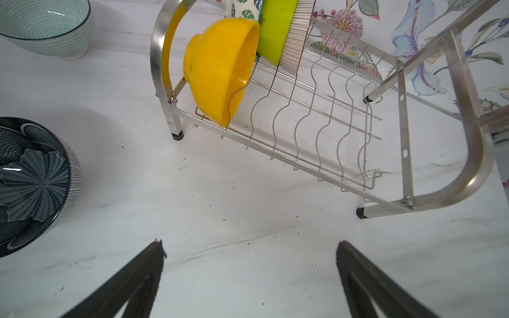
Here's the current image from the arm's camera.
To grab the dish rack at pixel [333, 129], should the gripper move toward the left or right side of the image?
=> Right
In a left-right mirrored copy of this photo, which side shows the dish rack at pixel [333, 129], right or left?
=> Left
